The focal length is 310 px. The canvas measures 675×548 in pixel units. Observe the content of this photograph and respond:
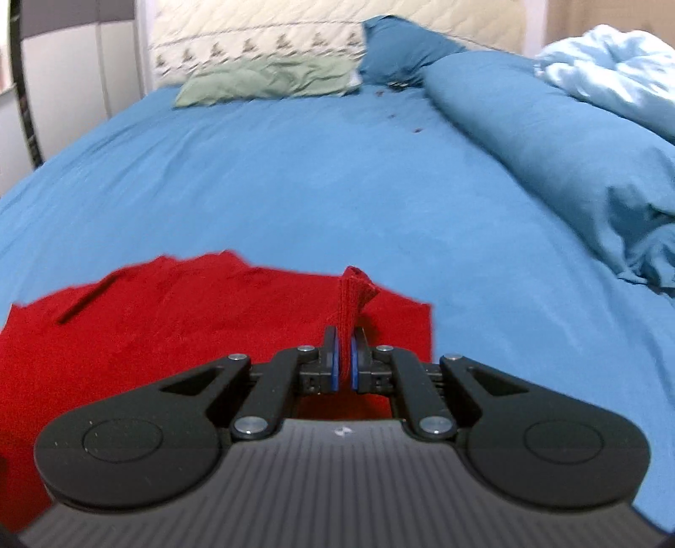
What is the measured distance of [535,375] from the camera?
0.199 meters

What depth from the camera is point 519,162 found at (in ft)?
1.402

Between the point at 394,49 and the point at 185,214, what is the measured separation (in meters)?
1.037

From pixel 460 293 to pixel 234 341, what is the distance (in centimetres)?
19.5

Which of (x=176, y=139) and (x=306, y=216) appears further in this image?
(x=176, y=139)

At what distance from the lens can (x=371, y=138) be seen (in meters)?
0.564

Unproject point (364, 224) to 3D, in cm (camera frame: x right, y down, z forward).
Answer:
(2.8, -4.9, 34.3)

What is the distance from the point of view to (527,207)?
0.378 m

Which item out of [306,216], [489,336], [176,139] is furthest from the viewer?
[176,139]

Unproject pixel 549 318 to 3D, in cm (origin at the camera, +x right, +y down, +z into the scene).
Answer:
(19.9, 4.7, 24.3)

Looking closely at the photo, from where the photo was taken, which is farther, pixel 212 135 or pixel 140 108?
pixel 140 108

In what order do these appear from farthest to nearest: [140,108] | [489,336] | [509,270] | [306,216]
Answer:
[140,108]
[306,216]
[509,270]
[489,336]

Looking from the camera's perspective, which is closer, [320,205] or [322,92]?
[320,205]

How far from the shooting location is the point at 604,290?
0.852 ft

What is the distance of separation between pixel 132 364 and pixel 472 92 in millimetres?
693

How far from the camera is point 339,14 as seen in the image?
945 millimetres

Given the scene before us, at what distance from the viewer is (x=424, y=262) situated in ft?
0.978

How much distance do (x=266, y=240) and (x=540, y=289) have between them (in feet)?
0.943

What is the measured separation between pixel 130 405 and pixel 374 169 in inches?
17.76

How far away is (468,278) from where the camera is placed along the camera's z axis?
281 mm

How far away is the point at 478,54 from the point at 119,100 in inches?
58.32

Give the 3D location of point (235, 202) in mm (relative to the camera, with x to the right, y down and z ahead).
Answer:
(-131, -82, 368)

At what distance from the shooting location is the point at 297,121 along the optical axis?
646 mm
